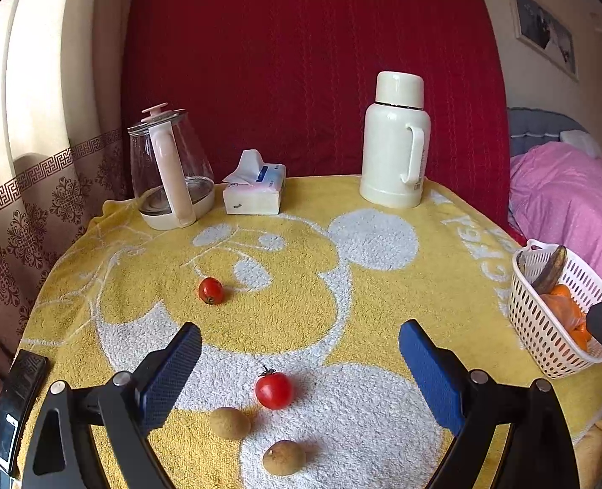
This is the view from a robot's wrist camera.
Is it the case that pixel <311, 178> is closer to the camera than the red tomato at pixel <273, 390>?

no

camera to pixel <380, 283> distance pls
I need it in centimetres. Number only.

28.7

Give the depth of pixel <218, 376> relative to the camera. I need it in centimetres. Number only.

19.4

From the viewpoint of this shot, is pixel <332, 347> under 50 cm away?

yes

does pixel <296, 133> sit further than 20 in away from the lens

yes

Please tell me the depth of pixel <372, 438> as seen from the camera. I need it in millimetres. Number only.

145

